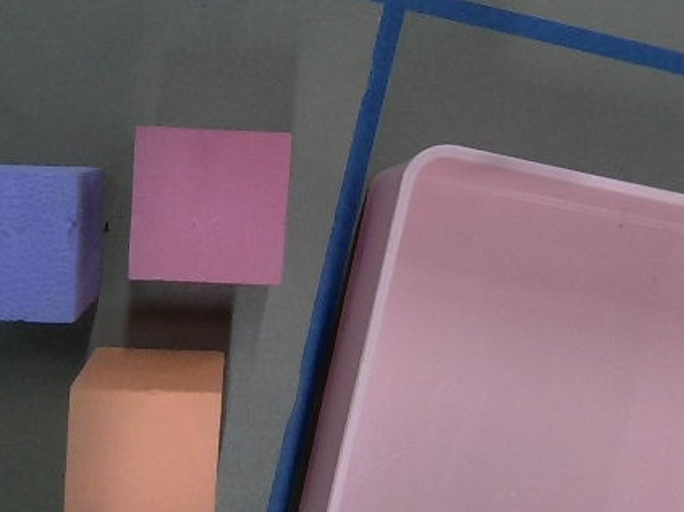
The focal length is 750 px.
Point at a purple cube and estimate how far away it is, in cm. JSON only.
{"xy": [8, 230], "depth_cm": 28.3}
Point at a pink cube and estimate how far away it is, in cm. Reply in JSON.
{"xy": [211, 186], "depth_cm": 28.7}
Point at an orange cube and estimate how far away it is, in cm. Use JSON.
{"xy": [146, 407], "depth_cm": 29.4}
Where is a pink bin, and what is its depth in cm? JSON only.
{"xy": [555, 428], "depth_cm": 36.4}
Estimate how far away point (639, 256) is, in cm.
35.9
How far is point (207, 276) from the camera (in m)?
0.29
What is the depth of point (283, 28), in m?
0.34
